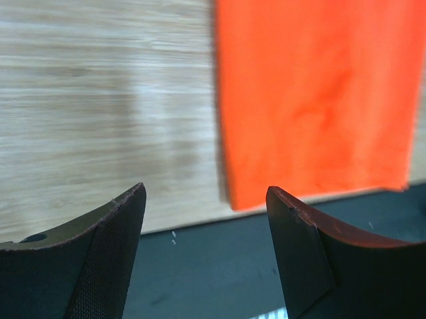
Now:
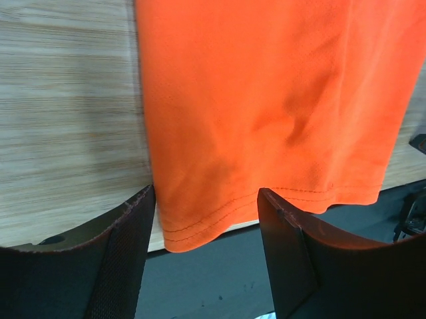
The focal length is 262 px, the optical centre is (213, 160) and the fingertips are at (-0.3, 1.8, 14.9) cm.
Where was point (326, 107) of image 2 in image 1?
[348, 96]
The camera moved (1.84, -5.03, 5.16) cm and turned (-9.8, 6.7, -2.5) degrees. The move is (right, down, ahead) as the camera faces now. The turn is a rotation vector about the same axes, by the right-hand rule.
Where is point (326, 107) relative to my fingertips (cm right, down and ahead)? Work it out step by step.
In image 1: (348, 96)
Lens distortion: small
Corrected for the turn = (348, 96) rotated by (9.8, -6.7, 2.5) degrees = (321, 56)
Disparity in y = 56 - 107 = -51 px
Pixels from centre = 56 - 160 = -104 px
Depth = (focal length * move down - pixels from centre * move ahead) / disparity = (262 * (-5.03) - (-104) * 5.16) / (-51) = (-1317.86 - (-536.64)) / (-51) = -781.22 / (-51) = 15.3 cm
Right of the camera = (x - centre x) * depth / focal length = (326 - 213) * 15.3 / 262 = 6.6 cm
Down from the camera = (y - centre y) * depth / focal length = (107 - 160) * 15.3 / 262 = -3.1 cm
Offset = (right, down, depth) - fingertips = (6.6, -3.1, 15.3) - (-0.3, 1.8, 14.9) = (6.9, -4.9, 0.4) cm
Between the fingers? no
